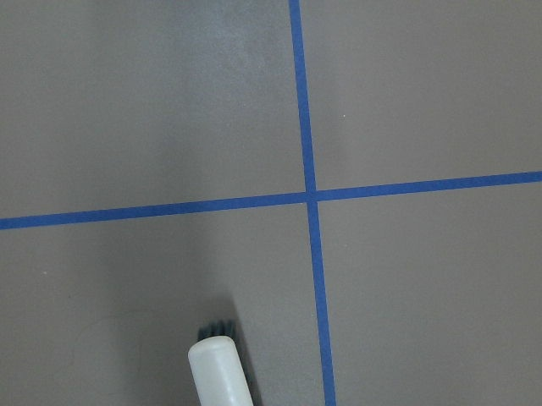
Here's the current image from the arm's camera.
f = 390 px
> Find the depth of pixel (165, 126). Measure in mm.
359 millimeters
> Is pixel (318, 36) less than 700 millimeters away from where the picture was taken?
yes
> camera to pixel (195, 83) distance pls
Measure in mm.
362 millimeters
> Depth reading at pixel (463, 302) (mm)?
363 millimeters
